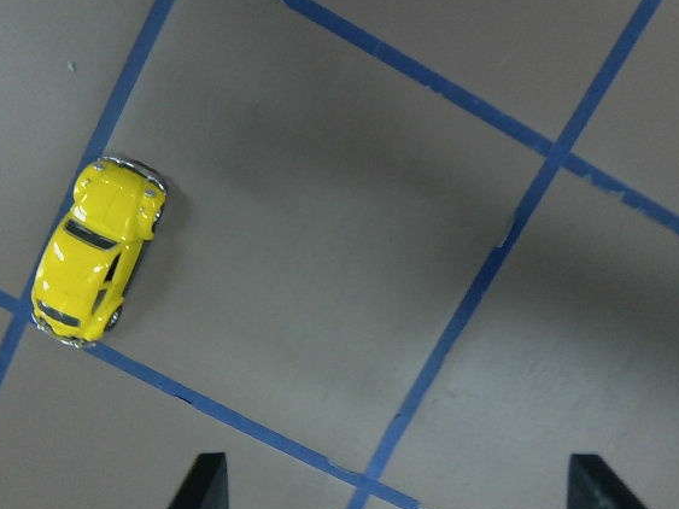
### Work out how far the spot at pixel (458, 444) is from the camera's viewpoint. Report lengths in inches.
~13.6 in.

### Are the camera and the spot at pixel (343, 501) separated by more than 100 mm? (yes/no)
Yes.

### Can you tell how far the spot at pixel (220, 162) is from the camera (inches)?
~12.7 in.

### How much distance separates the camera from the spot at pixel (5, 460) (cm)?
~35.9 cm.

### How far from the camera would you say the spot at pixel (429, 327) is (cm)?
~33.4 cm.

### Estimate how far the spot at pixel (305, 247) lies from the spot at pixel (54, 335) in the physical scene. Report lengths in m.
~0.154 m.

